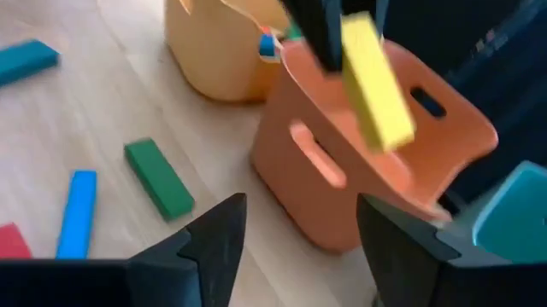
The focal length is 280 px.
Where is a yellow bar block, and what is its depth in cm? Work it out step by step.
Pixel: (377, 99)
Opposite edges: (347, 92), (392, 73)
Size in pixels = √((392 - 347)² + (92 - 73)²) = 49 px
Physical size ≈ 2.7 cm
Depth = focal length × physical size / size in pixels = 280 × 2.7 / 49 = 15.4 cm
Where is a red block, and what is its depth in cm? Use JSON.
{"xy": [14, 248], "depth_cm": 15.2}
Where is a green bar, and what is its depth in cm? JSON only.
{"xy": [167, 192], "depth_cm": 22.0}
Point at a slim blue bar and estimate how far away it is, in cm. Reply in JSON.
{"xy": [74, 238], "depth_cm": 16.5}
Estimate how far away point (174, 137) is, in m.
0.273
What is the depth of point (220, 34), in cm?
26.0
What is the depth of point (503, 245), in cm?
34.9
